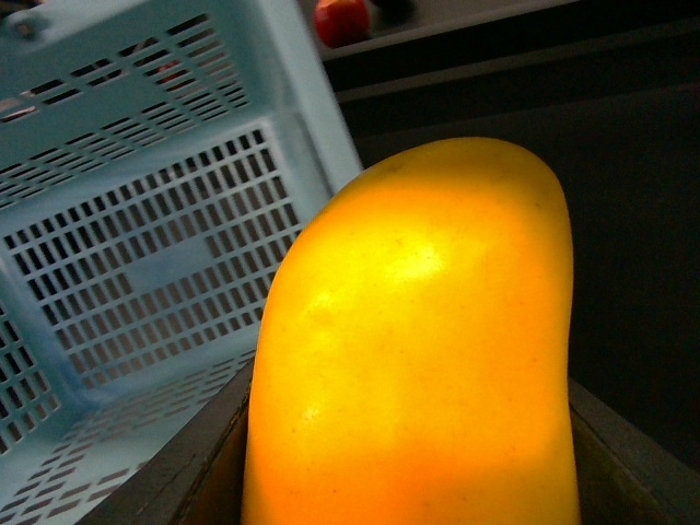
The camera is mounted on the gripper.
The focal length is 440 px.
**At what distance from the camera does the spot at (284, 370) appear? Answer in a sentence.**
Looking through the camera, the spot at (284, 370) is about 2.7 inches away.

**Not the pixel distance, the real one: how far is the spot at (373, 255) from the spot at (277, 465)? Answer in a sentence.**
Measured in 3D, the distance from the spot at (373, 255) to the spot at (277, 465) is 1.4 inches.

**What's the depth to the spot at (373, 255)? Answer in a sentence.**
The spot at (373, 255) has a depth from the camera of 2.7 inches.

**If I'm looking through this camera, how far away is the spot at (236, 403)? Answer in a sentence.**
The camera sees the spot at (236, 403) at a depth of 3.0 inches.

